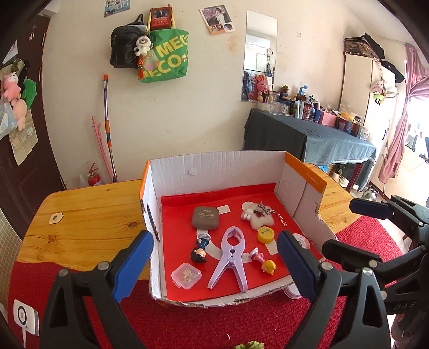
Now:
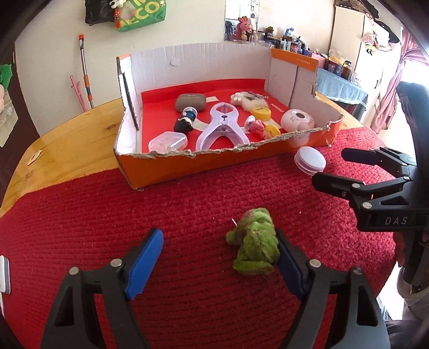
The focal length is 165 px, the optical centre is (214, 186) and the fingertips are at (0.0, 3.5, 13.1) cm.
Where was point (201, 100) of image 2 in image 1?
[215, 219]
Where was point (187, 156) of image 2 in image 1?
[202, 307]
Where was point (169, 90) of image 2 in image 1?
[186, 197]
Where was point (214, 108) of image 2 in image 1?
[225, 237]
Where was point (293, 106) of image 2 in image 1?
[297, 220]
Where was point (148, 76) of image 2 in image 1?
[167, 183]
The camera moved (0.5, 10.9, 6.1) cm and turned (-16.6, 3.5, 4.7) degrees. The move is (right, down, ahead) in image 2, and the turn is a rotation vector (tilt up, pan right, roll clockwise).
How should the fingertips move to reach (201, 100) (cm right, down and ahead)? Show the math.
Same point in image 1: (215, 219)
Lens distortion: too large to triangulate
Estimated depth ≈ 23.0 cm
Right of the camera ≈ -2.0 cm
Down from the camera ≈ -13.4 cm
From the fingertips = (right, down, depth) − fingertips = (-2.0, -13.4, 23.0) − (0.0, 3.5, 13.1) = (-2.0, -16.9, 9.9) cm
Is that point where the fingertips would close? no
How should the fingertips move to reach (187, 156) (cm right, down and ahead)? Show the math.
Same point in image 1: (202, 307)
Lens distortion: too large to triangulate
Estimated depth ≈ 11.4 cm
Right of the camera = (x − centre x) × depth ÷ focal length = (187 − 214) × 11.4 ÷ 165 = -1.9 cm
Down from the camera = (y − centre y) × depth ÷ focal length = (156 − 186) × 11.4 ÷ 165 = -2.1 cm
From the fingertips = (right, down, depth) − fingertips = (-1.9, -2.1, 11.4) − (0.0, 3.5, 13.1) = (-1.9, -5.6, -1.7) cm
Is that point where the fingertips would close? no
